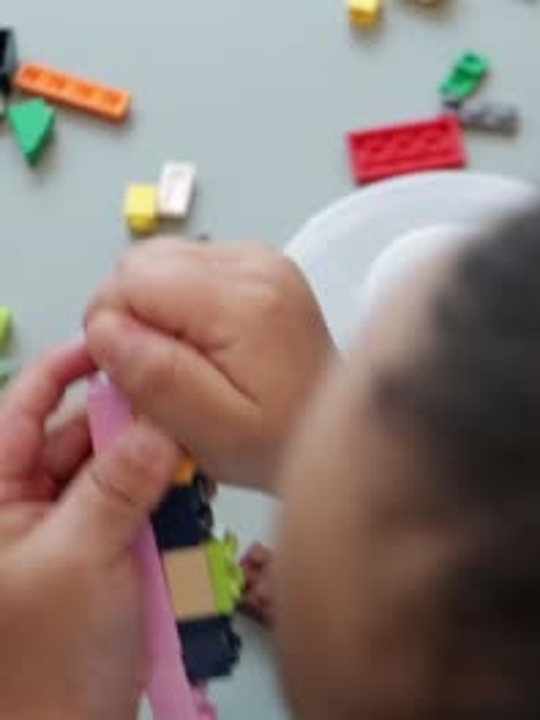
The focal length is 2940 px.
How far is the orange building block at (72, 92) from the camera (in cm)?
78.4
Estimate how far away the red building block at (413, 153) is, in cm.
77.9
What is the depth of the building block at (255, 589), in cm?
72.0
